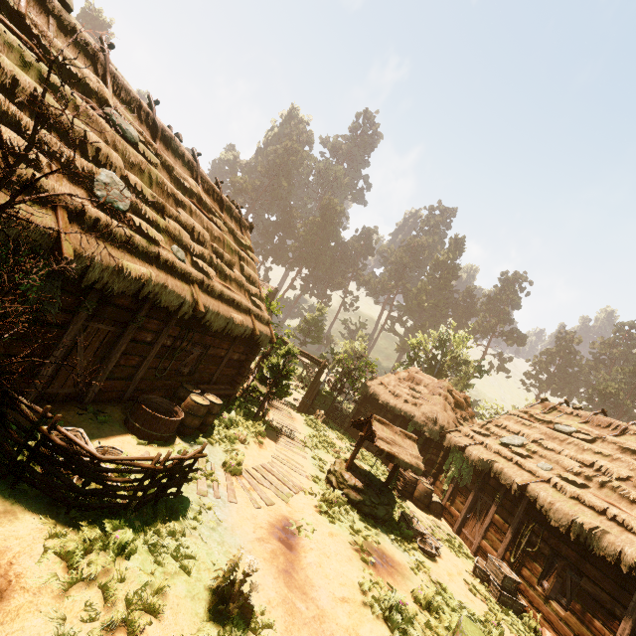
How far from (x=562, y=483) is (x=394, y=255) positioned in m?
61.6

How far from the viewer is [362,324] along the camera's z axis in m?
67.6

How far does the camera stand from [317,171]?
77312 mm

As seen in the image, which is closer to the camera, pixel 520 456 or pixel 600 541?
pixel 600 541

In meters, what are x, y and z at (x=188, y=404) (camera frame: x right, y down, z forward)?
(-3.69, 2.48, 9.05)

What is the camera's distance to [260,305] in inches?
554

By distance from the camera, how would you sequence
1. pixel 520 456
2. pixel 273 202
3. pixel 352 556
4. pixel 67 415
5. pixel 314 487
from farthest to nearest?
pixel 273 202
pixel 520 456
pixel 314 487
pixel 352 556
pixel 67 415

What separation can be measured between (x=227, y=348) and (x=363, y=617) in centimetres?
923

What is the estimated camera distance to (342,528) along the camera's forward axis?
344 inches

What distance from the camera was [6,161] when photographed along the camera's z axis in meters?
3.51

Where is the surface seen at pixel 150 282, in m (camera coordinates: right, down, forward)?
(-3.94, -0.83, 7.48)

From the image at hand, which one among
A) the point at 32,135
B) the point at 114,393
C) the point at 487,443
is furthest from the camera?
the point at 487,443

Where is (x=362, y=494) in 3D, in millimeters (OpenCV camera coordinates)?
(1451, 5790, 10438)

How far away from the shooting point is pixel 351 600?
6324mm

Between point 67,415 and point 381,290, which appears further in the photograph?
point 381,290

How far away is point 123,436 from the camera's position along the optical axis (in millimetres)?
7477

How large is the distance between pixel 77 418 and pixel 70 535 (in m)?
3.49

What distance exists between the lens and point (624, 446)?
40.1 ft

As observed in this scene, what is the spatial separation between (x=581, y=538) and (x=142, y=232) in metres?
14.7

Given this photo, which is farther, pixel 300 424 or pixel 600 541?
pixel 300 424

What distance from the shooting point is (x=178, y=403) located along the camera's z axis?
31.3 feet

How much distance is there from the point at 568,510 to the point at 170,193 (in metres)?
15.7

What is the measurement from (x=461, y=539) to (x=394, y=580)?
7880 mm
